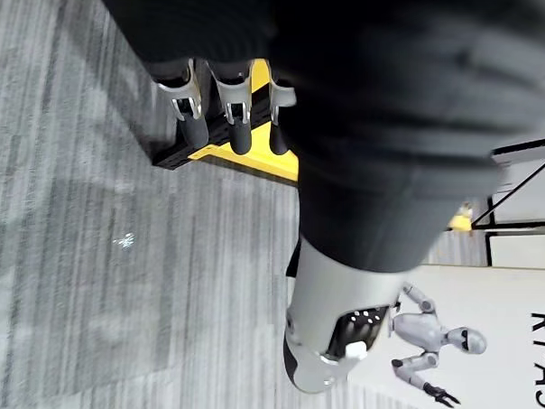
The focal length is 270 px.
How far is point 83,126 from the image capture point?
0.54 meters

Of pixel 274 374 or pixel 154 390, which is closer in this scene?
pixel 154 390

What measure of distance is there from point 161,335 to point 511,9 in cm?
68.0

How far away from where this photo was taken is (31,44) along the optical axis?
1.639 feet

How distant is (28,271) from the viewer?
17.72 inches

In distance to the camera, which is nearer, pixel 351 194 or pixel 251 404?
pixel 351 194

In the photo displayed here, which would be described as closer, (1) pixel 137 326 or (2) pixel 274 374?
(1) pixel 137 326

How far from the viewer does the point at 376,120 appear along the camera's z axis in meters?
0.05

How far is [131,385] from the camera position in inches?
20.77

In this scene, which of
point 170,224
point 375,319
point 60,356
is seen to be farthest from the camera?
point 170,224

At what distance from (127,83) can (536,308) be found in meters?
1.11

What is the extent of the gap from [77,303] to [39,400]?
0.16 meters

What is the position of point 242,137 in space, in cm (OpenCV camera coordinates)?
(-2.0, -4.5, 18.4)

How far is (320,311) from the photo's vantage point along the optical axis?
9.6 centimetres

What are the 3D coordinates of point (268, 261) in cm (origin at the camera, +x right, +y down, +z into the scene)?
(-1.0, 16.8, 80.4)

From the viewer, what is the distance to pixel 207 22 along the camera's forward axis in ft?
0.20

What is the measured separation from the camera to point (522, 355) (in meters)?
0.66

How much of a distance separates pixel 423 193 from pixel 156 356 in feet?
2.18

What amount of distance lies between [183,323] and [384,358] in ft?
2.33

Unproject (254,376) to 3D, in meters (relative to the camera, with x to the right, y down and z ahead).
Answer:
(-0.049, 0.467, 0.720)

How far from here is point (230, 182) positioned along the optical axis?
0.75m

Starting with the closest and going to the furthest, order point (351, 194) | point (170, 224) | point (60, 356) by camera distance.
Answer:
point (351, 194) < point (60, 356) < point (170, 224)

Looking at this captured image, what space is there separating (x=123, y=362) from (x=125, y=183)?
1.170ft
